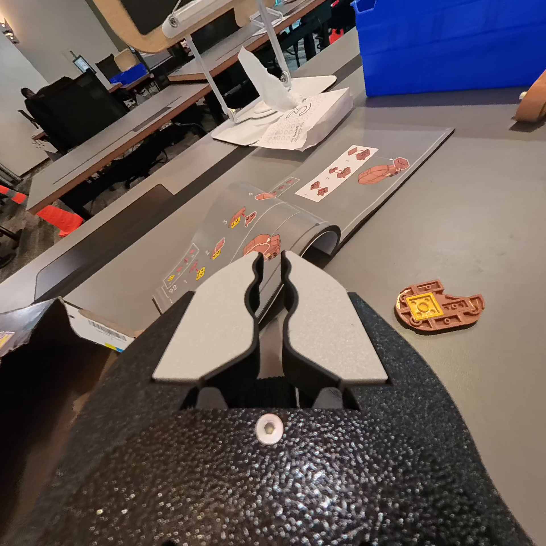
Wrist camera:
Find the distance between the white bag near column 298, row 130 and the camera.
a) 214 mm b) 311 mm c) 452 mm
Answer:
b
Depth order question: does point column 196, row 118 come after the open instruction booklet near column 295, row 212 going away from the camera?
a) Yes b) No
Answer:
a
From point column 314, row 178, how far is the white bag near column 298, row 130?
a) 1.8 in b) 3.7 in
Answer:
b
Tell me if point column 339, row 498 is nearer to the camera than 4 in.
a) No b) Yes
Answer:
b
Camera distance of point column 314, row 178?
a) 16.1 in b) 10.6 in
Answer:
b
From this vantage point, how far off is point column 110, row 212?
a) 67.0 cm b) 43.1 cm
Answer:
b
